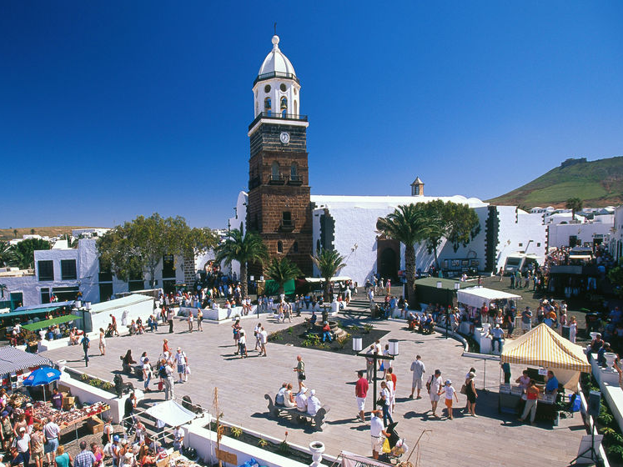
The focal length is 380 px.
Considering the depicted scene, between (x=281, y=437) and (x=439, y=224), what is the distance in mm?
25640

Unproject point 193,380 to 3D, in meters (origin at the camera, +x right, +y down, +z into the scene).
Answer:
(-4.41, 5.48, 14.01)

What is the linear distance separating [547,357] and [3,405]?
56.5 ft

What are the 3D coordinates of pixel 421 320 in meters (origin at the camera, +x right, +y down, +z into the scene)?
(5.70, 4.51, 19.49)

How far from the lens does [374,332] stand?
1958 centimetres

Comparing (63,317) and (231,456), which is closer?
(231,456)

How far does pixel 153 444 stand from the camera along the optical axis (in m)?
9.68

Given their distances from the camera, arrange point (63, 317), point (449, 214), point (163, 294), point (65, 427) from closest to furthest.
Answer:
point (65, 427) → point (63, 317) → point (163, 294) → point (449, 214)

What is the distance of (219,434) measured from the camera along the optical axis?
9202 mm

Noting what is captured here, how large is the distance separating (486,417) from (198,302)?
63.3ft

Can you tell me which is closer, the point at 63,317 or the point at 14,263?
the point at 63,317

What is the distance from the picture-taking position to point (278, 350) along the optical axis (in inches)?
681

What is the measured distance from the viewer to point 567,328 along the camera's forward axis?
14.9 metres

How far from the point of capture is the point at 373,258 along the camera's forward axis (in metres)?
33.1

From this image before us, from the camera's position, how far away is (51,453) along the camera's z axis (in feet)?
35.1

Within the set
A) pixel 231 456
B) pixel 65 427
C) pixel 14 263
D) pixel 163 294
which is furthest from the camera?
pixel 14 263

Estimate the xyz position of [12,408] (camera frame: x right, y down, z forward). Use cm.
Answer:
(-1010, 589, 1269)

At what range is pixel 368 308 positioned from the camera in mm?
24991

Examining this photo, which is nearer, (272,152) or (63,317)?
(63,317)

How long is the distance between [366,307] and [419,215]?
7.19 meters

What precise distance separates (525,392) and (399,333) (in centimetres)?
916

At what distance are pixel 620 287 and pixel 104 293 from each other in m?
37.6

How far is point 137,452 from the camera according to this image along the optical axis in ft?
31.0
